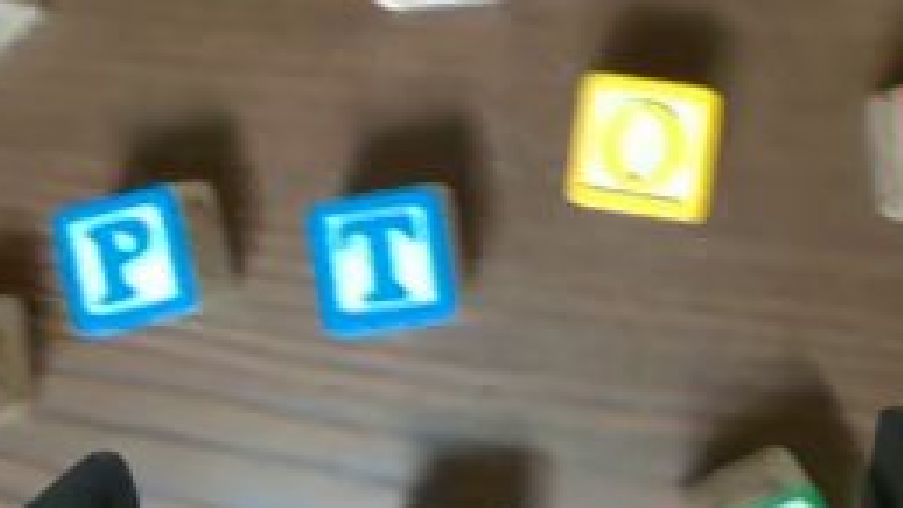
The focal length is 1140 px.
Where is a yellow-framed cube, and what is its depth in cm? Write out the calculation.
Location: (642, 145)
Opposite edges: (570, 137), (716, 156)
Size in pixels = sqrt((716 - 570)^2 + (156 - 137)^2) = 147 px
Real size: about 3.2 cm
Distance from the camera = focal length * real size / size in pixels = 1140 * 3.2 / 147 = 24.8 cm
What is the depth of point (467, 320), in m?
0.29
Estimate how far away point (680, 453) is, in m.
0.28
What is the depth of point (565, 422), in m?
0.28
